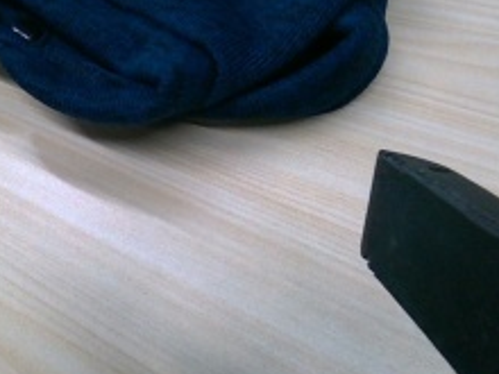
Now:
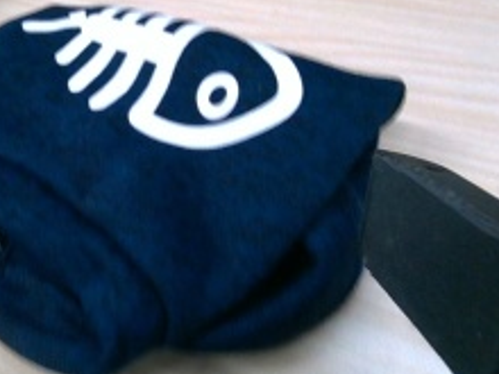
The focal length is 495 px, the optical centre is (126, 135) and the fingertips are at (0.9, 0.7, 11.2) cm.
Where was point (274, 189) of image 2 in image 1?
out of view
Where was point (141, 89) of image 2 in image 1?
out of view
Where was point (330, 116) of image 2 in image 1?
out of view
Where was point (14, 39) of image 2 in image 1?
out of view
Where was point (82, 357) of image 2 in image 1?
[137, 95]
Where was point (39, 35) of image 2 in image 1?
out of view
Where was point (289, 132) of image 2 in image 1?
out of view
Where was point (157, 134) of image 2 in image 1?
out of view
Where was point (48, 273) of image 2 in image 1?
[89, 47]
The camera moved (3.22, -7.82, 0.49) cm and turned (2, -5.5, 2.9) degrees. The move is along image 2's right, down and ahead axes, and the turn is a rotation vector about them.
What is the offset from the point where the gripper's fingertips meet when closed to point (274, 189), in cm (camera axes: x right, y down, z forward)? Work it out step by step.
Match in image 1: out of view, so can't triangulate
Depth by eye ≈ 18.2 cm
Right of the camera = (x − centre x) × depth / focal length = (274 − 126) × 18.2 / 495 = 5.4 cm
Down from the camera = (y − centre y) × depth / focal length = (189 − 135) × 18.2 / 495 = 2.0 cm
Offset = (right, down, depth) − fingertips = (5.4, 2.0, 18.2) − (0.9, 0.7, 11.2) = (4.5, 1.3, 7.0) cm
Would closing now pinch that exact spot? no
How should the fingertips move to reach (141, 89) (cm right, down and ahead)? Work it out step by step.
Match in image 1: out of view, so can't triangulate
Depth by eye ≈ 23.2 cm
Right of the camera = (x − centre x) × depth / focal length = (141 − 126) × 23.2 / 495 = 0.7 cm
Down from the camera = (y − centre y) × depth / focal length = (89 − 135) × 23.2 / 495 = -2.2 cm
Offset = (right, down, depth) − fingertips = (0.7, -2.2, 23.2) − (0.9, 0.7, 11.2) = (-0.2, -2.9, 12.0) cm
Would closing now pinch that exact spot? no
